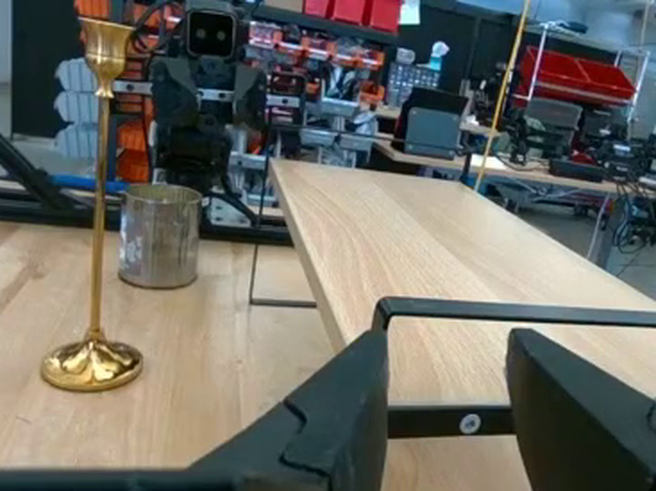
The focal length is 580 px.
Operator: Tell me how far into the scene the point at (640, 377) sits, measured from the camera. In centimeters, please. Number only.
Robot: 22.3
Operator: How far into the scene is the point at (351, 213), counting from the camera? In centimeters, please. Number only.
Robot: 40.4
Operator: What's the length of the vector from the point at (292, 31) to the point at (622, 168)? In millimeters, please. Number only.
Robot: 1764
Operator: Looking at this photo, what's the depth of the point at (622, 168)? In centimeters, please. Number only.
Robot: 279.1
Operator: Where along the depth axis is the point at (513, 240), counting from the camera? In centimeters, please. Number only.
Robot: 40.3
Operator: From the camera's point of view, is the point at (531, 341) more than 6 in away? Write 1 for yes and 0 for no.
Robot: 0
